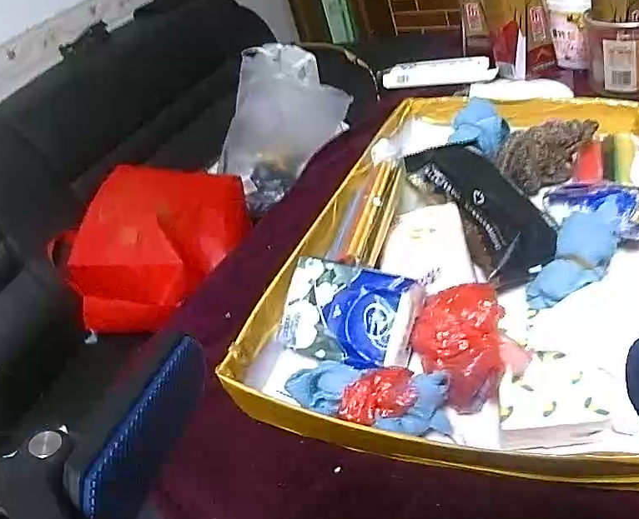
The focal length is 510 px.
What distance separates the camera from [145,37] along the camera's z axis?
48.22 inches

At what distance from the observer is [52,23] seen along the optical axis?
1161 mm

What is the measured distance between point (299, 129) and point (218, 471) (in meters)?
0.890

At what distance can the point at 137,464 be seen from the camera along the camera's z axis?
8.1cm

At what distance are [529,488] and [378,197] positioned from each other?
0.195m

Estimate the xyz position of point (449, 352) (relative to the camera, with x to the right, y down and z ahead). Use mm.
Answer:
(61, 46, 242)

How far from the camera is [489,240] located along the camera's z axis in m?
0.306

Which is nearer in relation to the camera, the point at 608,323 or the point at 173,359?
the point at 173,359

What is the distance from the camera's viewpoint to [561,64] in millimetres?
521

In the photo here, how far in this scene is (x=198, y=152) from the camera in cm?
121.2

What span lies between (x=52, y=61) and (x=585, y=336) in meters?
1.407

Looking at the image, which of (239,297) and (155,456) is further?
(239,297)

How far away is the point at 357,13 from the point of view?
1.540 m

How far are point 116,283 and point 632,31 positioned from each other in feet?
2.783

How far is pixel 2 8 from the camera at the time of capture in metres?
1.032

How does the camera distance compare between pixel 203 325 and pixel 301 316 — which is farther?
pixel 203 325

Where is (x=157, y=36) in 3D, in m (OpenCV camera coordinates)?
(-0.460, -0.577, 1.247)

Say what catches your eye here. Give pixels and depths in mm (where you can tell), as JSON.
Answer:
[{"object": "red bag", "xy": [148, 245], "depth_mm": 814}, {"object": "black pouch", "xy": [482, 199], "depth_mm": 316}, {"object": "clear plastic bag", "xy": [282, 112]}]
